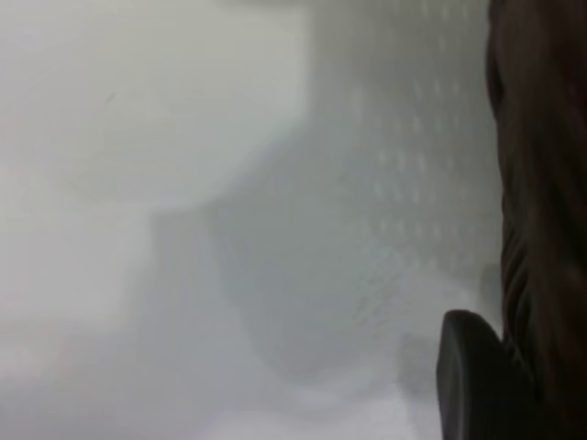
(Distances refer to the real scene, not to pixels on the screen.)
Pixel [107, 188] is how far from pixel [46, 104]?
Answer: about 0.03 m
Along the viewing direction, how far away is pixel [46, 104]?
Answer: about 0.17 m
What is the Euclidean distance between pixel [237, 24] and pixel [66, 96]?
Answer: about 0.06 m
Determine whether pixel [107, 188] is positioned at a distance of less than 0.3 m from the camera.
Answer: yes
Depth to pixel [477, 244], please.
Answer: about 0.19 m
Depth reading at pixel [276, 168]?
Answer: about 0.18 m
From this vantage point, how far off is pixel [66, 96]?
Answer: about 0.17 m
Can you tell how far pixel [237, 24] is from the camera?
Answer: about 0.17 m
